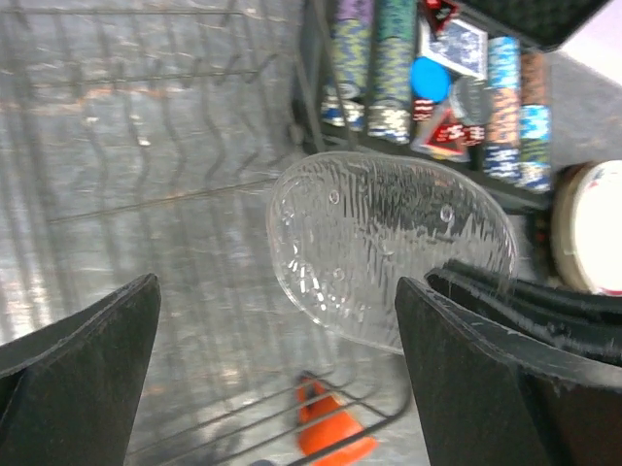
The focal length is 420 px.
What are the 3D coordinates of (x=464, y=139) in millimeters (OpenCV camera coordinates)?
(166, -102, 469)

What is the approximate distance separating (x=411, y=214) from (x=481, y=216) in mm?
37

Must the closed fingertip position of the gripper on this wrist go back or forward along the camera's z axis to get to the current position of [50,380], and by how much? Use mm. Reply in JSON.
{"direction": "back", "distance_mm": 74}

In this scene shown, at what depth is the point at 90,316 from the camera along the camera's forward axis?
10.0 centimetres

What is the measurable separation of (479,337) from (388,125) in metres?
0.339

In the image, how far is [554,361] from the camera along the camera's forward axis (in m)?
0.079

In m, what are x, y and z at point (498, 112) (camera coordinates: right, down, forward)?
(0.210, -0.136, 0.486)

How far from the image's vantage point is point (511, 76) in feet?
1.640

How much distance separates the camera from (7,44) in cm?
32.8

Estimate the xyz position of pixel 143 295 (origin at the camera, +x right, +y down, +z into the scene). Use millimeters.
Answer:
(-52, 20, 127)

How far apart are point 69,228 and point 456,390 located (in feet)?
1.094

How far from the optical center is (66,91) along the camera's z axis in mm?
345

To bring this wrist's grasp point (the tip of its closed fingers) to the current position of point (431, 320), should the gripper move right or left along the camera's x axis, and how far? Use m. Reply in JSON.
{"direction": "right", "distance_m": 0.044}

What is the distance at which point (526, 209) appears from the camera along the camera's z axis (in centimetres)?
51.8

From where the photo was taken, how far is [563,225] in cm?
54.5

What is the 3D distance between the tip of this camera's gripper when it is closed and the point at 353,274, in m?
0.130

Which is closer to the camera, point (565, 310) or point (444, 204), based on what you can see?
point (565, 310)

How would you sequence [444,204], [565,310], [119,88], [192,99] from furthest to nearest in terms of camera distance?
[192,99], [119,88], [444,204], [565,310]

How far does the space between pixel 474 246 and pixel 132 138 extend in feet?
0.967

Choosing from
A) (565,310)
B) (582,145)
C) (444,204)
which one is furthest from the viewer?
(582,145)

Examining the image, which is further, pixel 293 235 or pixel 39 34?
pixel 39 34

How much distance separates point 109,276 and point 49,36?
0.212 metres

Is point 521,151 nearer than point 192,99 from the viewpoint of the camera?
No

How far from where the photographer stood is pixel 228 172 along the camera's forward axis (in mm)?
403

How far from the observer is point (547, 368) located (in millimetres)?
74

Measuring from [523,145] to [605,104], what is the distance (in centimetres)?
32.2

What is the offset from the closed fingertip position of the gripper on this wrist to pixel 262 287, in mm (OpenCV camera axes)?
(-36, 34, 256)
